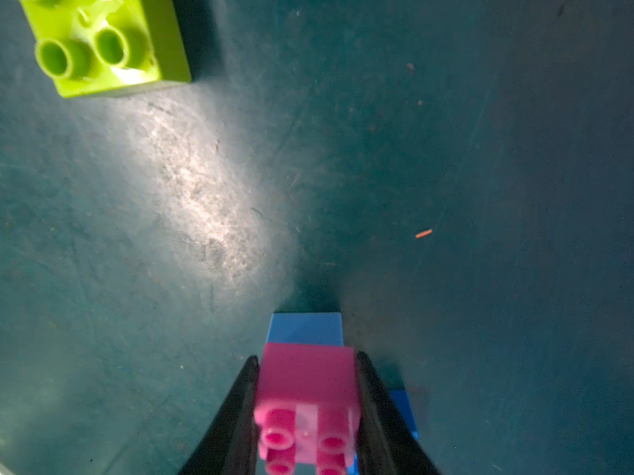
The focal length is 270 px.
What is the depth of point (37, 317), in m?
0.14
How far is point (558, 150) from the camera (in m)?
0.09
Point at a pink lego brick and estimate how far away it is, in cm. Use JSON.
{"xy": [307, 411], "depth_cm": 7.7}
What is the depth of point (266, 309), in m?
0.12
